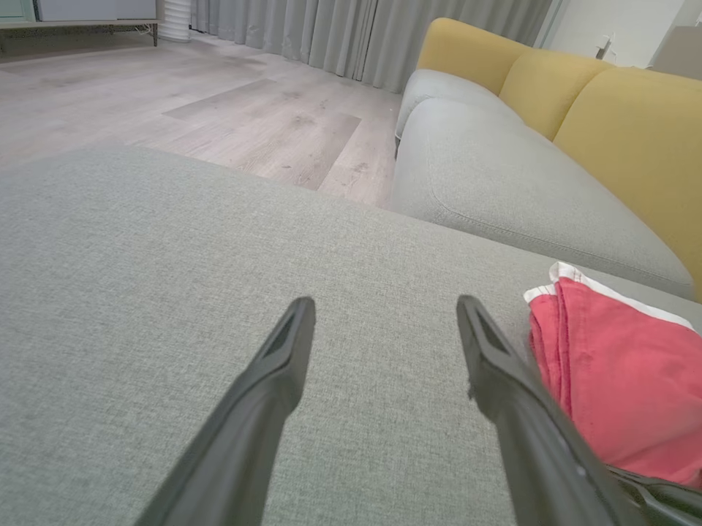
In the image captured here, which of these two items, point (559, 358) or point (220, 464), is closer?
point (220, 464)

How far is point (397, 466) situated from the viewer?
0.173 meters

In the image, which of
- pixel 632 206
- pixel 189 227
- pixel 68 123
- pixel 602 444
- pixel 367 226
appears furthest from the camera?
pixel 68 123

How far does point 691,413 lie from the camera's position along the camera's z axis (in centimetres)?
18.6

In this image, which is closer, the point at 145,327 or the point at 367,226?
the point at 145,327

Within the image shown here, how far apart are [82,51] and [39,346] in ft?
8.336

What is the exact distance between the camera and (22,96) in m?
1.376

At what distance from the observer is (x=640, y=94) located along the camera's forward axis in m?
1.000

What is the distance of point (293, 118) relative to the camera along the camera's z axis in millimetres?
1943

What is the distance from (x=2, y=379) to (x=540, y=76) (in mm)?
2254

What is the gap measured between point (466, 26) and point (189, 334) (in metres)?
2.909

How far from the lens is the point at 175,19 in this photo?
108.03 inches

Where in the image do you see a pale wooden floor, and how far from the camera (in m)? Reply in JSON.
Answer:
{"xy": [134, 96], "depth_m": 1.657}

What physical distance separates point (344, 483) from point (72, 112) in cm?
169.5

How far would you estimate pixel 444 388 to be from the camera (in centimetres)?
21.3

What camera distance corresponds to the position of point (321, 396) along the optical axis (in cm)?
19.6

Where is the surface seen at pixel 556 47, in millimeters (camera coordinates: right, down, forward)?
(1530, -1617, 2554)

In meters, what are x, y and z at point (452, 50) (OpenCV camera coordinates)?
(0.698, -1.465, 2.439)
